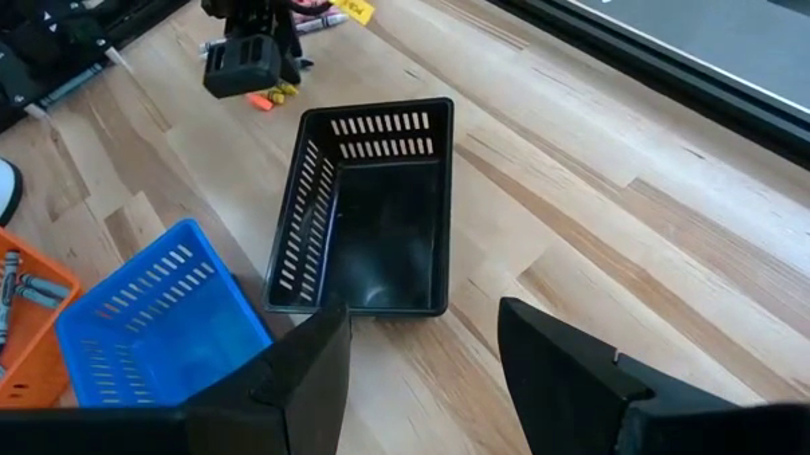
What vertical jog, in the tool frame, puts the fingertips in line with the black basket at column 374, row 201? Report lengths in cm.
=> 3.5 centimetres down
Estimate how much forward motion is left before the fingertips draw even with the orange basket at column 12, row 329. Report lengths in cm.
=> 21.5 centimetres
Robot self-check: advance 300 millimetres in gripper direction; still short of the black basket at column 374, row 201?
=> no
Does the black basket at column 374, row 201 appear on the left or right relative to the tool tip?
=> left
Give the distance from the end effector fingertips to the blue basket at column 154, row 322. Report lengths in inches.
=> 11.7 inches
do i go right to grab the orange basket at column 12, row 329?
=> no
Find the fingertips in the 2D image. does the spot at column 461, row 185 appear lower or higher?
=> higher
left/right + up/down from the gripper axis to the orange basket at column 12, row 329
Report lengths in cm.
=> 32.8 centimetres to the left, 14.1 centimetres down
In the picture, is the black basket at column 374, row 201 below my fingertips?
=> no
